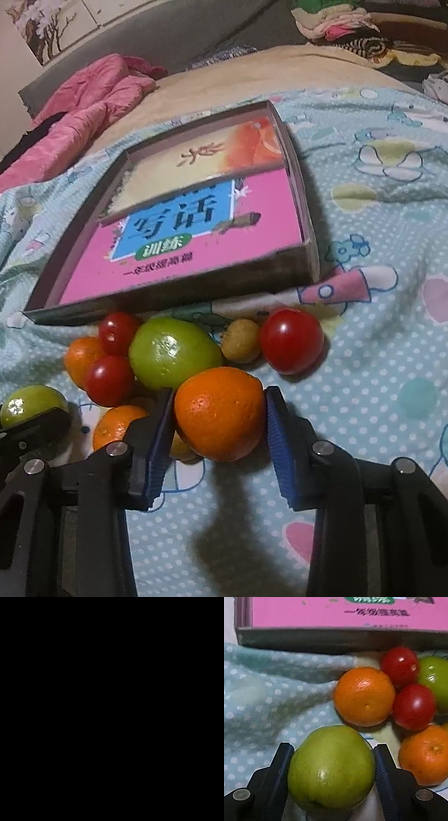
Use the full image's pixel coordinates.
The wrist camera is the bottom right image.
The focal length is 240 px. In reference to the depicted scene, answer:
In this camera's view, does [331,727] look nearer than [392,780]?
No

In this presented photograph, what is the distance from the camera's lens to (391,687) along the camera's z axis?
14.2cm

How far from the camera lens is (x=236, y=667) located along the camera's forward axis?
12.1 centimetres

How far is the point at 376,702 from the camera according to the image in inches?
5.40

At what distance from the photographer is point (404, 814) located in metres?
0.071

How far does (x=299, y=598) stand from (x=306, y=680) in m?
0.080

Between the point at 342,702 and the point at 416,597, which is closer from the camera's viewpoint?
the point at 342,702

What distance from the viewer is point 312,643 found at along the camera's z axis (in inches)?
5.34

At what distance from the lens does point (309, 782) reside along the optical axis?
0.299 ft

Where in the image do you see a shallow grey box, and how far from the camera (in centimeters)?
(359, 641), 14.4 centimeters

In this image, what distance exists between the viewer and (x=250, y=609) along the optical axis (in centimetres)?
16.0

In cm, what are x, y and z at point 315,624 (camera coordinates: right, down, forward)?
(-1.5, -6.2, 16.7)

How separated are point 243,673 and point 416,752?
0.111 meters

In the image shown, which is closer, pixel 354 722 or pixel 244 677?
pixel 244 677

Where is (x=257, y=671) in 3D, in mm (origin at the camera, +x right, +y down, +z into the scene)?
(-46, -21, 131)

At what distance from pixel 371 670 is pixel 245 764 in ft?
0.298

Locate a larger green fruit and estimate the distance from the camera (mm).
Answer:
(443, 683), 151 mm

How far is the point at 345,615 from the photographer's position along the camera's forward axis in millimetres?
177

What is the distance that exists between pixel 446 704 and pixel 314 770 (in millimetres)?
110
